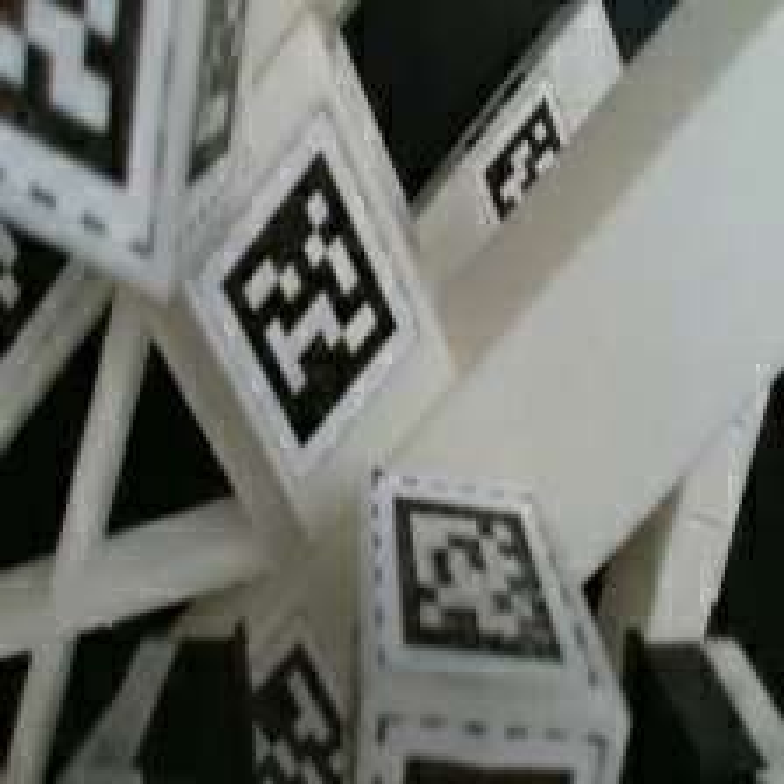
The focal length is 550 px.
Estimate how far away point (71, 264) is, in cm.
8.9
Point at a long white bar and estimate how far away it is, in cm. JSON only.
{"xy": [617, 323], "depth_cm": 9.4}
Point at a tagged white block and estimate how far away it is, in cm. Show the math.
Position in the image: (313, 309)
Edge pixels: (201, 322), (404, 237)
Size in pixels = √((404 - 201)² + (322 - 237)²) = 220 px
Physical size ≈ 3.4 cm
Distance from the camera = focal length · physical size / size in pixels = 550 · 3.4 / 220 = 8.5 cm
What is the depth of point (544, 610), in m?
0.068
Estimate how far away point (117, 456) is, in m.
0.115
